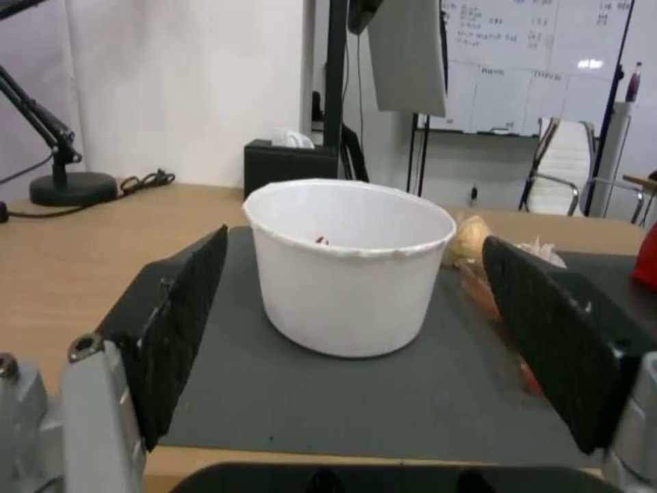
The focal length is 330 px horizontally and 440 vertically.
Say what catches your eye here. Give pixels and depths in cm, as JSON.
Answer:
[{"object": "bowl", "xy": [349, 264], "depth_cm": 27.5}]

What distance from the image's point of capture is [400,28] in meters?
1.745

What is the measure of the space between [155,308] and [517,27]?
10.928 feet

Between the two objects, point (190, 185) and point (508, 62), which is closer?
point (190, 185)

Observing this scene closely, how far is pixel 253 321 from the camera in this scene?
1.181ft

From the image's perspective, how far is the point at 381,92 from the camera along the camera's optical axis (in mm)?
2047

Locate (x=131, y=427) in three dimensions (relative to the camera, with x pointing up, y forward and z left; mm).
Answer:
(-30, 72, 43)

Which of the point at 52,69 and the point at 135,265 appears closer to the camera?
the point at 135,265

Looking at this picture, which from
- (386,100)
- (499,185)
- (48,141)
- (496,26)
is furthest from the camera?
(499,185)

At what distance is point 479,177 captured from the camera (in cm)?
314.6

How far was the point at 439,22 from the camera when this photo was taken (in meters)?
1.606

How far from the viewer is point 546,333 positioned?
0.090 metres

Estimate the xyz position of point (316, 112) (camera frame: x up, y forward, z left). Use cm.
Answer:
(60.3, 199.7, 7.0)

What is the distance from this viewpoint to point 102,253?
1.562ft

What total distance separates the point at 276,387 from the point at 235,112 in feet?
2.131

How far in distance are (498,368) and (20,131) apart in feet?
3.399

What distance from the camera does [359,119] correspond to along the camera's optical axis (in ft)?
9.820

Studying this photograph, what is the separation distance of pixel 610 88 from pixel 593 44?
0.341 meters
